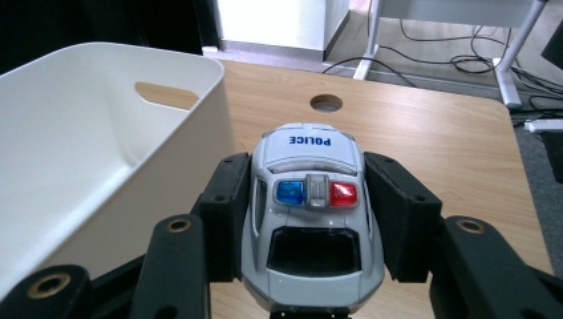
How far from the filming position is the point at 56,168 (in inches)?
11.23

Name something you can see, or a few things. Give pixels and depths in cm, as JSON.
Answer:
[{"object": "toy police car", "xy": [312, 214], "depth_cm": 7.7}]

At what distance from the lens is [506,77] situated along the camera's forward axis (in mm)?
1557

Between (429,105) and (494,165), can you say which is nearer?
(494,165)

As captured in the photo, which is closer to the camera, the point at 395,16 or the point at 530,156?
the point at 530,156

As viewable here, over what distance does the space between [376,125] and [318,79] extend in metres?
0.15

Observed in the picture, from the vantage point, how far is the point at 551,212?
1.01 meters

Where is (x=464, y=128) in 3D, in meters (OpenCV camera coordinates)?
(0.246, -0.041, 0.386)

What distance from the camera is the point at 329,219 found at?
7.7 centimetres

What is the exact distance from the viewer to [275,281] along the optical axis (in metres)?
0.07

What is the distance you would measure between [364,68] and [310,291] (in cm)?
181.3

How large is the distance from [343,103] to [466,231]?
1.294 ft

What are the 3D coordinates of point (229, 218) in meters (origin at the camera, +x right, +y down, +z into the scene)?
(-0.013, 0.015, 0.070)

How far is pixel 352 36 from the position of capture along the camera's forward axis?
213.0cm

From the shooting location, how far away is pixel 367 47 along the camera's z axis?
6.559 feet

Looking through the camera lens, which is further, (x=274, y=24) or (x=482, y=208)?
(x=274, y=24)

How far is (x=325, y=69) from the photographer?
5.911 ft

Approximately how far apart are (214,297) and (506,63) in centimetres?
196.6
